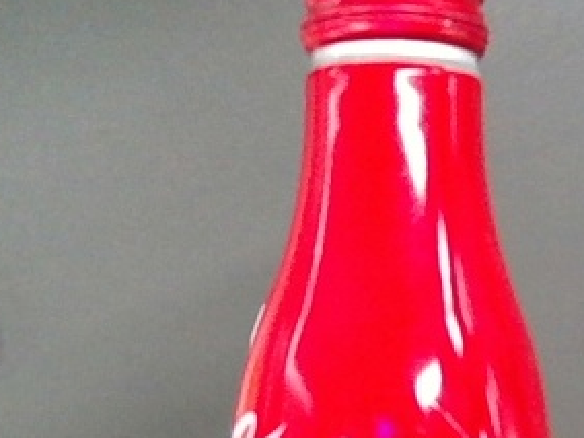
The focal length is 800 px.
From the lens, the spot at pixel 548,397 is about 40 centimetres away.
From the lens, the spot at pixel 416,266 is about 10 centimetres away.
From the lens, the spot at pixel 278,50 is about 40 centimetres away.
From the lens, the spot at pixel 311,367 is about 10 centimetres away.
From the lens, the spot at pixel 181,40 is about 40 centimetres away.
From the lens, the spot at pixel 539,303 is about 40 centimetres away.
